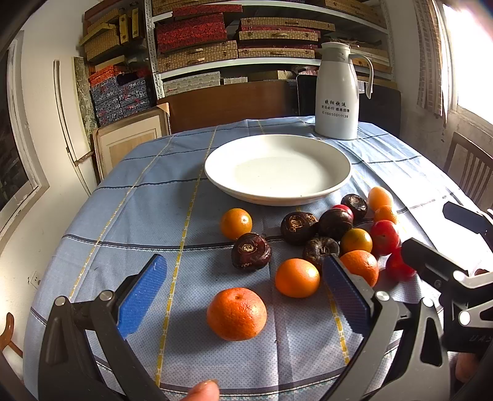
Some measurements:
The smaller orange located at x=237, y=220 width? Answer in centimetres. Digits only.
3.7
Please compare the smaller orange located at x=237, y=220 and the white plate and say which is nearer to the camera.
smaller orange
Which is the far one, the large orange located at x=237, y=312 or the dark brown fruit located at x=250, y=252?
dark brown fruit
